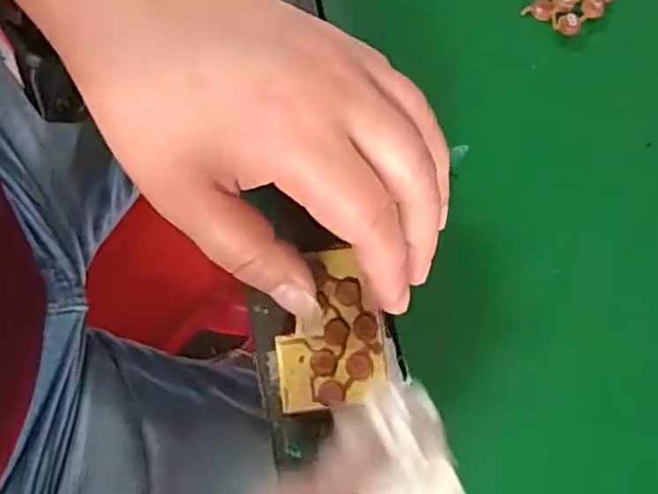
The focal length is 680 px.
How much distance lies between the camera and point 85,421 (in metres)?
0.420

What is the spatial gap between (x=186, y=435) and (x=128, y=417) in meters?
0.038

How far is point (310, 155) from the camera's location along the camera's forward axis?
187 millimetres

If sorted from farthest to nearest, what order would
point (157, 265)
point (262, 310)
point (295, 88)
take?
point (157, 265), point (262, 310), point (295, 88)

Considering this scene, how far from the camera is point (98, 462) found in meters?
0.404

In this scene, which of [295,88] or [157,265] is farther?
[157,265]

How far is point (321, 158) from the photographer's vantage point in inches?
7.39

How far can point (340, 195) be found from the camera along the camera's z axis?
19.3cm

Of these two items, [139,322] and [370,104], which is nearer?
[370,104]

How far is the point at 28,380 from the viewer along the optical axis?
372 millimetres

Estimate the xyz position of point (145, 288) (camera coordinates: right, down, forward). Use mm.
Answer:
(-157, 36, 580)

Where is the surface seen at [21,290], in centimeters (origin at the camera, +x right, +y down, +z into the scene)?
(-17.0, 2.4, 37.3)

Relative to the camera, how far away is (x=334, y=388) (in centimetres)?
22.8

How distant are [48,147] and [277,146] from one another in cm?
31.8

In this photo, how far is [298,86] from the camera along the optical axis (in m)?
0.186

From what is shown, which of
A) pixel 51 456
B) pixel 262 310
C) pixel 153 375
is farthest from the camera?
pixel 153 375

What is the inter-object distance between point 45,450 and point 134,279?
7.66 inches

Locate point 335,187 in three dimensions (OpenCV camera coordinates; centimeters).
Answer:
(0.2, -1.7, 19.2)

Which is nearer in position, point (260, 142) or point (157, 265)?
point (260, 142)

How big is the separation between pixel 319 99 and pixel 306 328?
0.083 m

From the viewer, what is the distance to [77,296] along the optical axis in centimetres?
43.2

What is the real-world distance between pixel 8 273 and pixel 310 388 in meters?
0.224

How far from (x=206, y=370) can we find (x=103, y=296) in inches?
6.04
